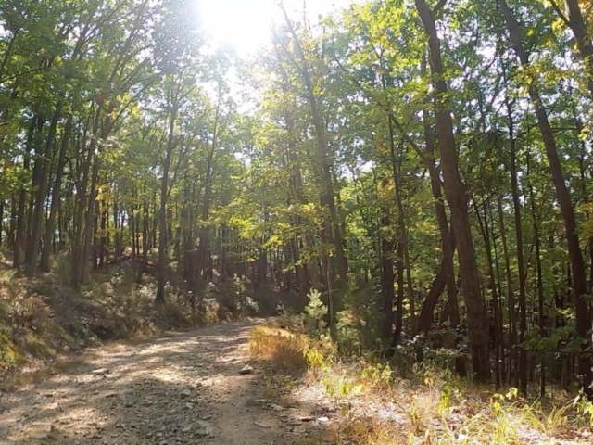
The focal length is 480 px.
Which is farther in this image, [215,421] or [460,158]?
[460,158]

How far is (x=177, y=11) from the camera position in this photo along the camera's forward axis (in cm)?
1819

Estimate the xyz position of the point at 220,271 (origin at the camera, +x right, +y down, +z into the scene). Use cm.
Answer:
(-637, 405, 3997)

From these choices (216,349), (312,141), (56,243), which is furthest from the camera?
(56,243)

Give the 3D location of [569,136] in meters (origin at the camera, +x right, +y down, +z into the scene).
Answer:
(8.21, -2.58, 14.42)

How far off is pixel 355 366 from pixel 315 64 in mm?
9796

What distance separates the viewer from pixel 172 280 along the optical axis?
30062mm

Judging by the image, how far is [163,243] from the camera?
2398cm

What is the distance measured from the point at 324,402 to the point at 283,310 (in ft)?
78.4

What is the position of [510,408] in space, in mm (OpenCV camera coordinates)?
(2286, 1980, 5109)

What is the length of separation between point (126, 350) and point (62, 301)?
11.6ft

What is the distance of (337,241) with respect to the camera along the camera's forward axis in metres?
15.3

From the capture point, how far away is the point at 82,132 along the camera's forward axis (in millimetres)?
25906

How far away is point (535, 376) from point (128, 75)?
25.1 metres

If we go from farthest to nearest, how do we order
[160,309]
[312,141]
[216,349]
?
1. [160,309]
2. [312,141]
3. [216,349]

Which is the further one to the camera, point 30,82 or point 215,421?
point 30,82

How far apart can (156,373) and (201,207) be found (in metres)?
27.3

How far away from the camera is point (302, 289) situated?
30.7 meters

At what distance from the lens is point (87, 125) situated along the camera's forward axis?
22.7m

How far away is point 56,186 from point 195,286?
38.7 feet

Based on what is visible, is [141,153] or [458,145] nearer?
[458,145]

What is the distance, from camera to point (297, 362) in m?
9.02

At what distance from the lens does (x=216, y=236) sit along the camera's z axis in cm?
3922
